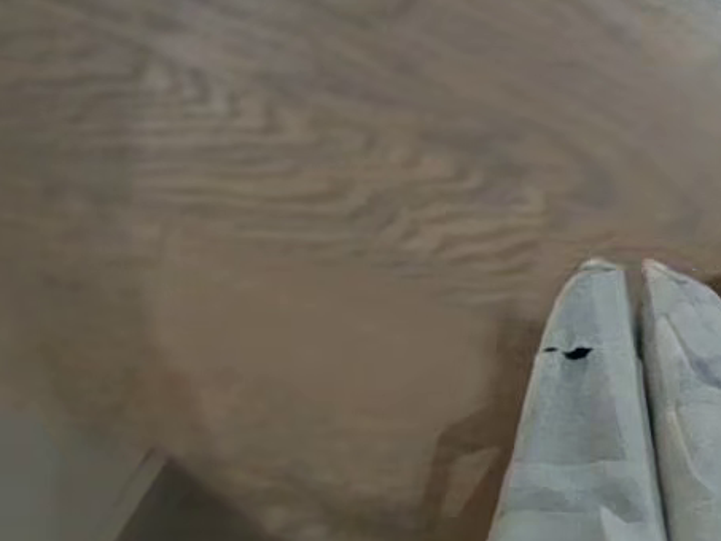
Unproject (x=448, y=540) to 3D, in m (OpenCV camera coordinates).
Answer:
(0.084, 0.264, 0.993)

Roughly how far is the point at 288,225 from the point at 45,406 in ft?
1.05

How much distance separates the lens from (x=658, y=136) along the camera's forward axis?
0.78 metres

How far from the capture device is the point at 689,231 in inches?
31.80

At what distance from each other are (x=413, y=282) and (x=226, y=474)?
28.9cm

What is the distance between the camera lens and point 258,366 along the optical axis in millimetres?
958

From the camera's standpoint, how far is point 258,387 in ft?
3.18

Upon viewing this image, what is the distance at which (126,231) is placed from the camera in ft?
3.05

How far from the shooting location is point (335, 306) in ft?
3.00

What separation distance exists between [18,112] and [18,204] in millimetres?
83

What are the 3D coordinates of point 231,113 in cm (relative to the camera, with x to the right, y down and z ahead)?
(-9.9, -12.2, 86.0)

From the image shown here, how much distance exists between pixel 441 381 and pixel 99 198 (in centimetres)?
32.7

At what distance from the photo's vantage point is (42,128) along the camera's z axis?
0.91 meters

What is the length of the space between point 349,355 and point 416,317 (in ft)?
0.24

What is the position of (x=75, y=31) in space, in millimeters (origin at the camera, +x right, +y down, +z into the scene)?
(-215, -183, 863)

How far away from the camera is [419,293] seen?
887 mm

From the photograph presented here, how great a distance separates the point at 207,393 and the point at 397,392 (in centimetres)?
17.8

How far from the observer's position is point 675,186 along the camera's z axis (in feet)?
2.61
